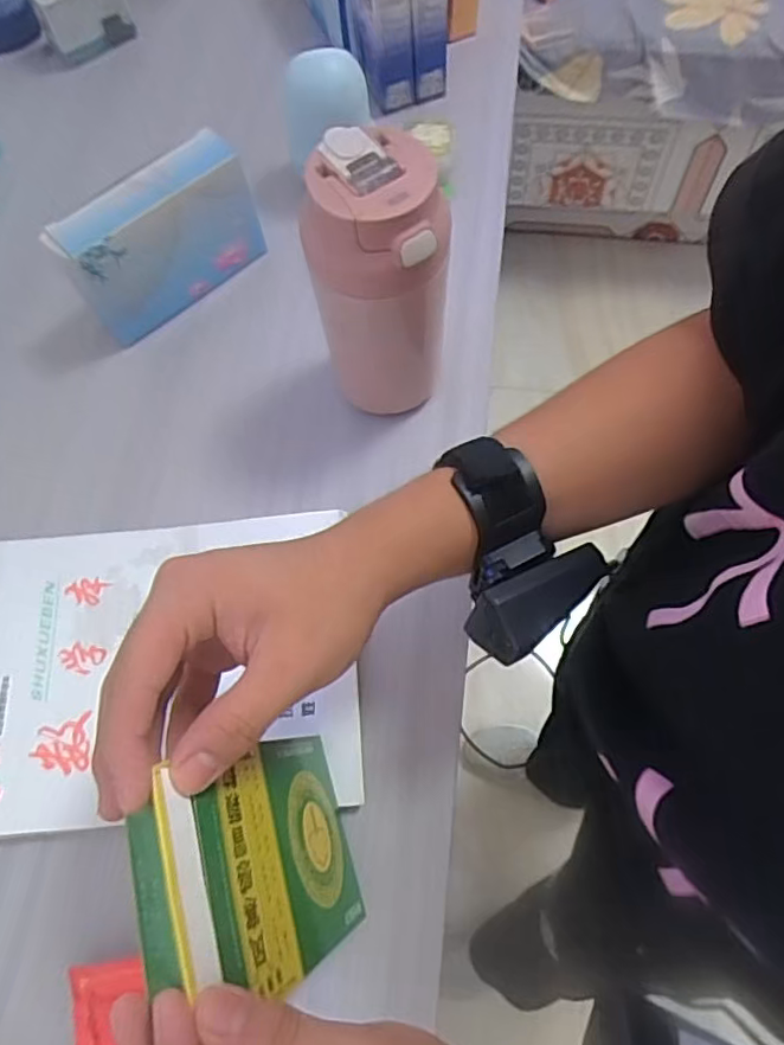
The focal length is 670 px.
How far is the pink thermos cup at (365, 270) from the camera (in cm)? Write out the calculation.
Opposite edges: (378, 127), (378, 415)
Actual size: about 17.4 cm
Size in pixels = 415 - 127 = 288 px
Depth = focal length * actual size / size in pixels = 670 * 17.4 / 288 = 40.5 cm
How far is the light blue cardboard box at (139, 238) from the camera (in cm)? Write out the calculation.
Opposite edges: (79, 291), (247, 185)
Actual size: about 14.6 cm
Size in pixels = sqrt((247 - 79)^2 + (291 - 185)^2) = 199 px
Depth = focal length * actual size / size in pixels = 670 * 14.6 / 199 = 49.2 cm
